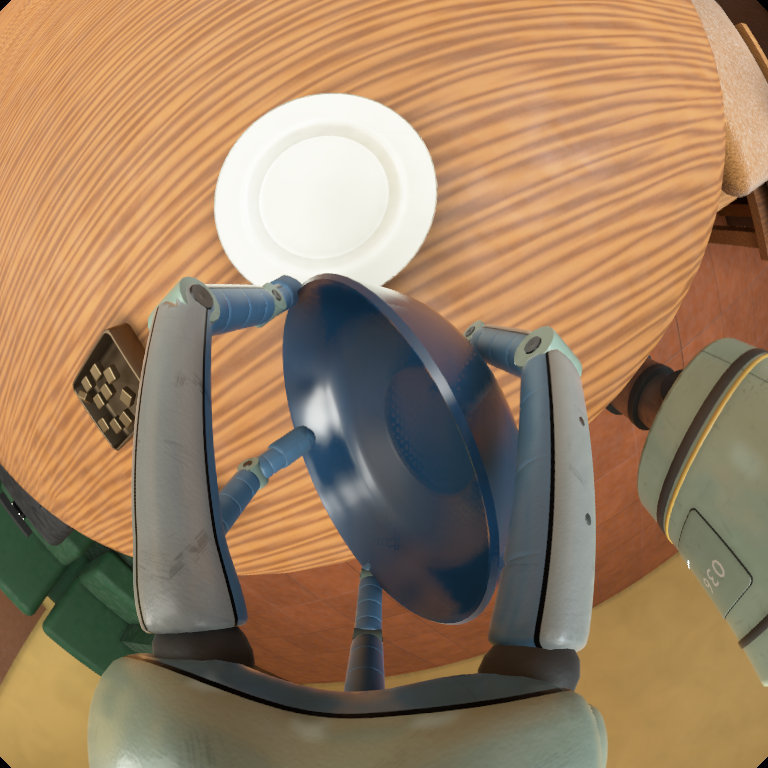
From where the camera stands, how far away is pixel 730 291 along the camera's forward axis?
0.929 metres

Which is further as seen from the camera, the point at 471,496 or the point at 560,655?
the point at 471,496

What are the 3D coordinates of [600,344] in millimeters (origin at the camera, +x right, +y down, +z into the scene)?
(231, -42, 288)

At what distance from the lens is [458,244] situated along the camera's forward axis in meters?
0.260

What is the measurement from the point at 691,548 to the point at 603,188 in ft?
1.295

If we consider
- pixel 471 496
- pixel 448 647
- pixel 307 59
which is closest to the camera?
pixel 471 496

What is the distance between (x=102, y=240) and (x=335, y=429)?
35.8 centimetres

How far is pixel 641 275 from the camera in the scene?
258 mm

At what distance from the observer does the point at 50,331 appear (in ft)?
0.937

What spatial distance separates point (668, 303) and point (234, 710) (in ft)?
1.466

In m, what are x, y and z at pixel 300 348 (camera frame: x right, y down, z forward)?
(-0.048, -0.020, 0.179)

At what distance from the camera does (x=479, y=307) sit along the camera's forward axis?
0.918ft

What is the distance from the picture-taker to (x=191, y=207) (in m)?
0.244

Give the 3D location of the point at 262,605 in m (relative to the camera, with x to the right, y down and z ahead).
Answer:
(-0.843, 1.536, 1.759)

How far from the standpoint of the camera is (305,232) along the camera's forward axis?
235mm

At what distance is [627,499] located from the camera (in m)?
1.381

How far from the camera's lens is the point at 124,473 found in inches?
14.48

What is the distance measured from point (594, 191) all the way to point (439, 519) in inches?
12.80

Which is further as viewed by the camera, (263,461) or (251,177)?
(251,177)

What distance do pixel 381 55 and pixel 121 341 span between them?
0.388 m

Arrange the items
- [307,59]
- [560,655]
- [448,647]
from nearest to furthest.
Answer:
[560,655] < [307,59] < [448,647]

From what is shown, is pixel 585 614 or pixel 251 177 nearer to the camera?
pixel 585 614

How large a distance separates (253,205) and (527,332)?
0.240m
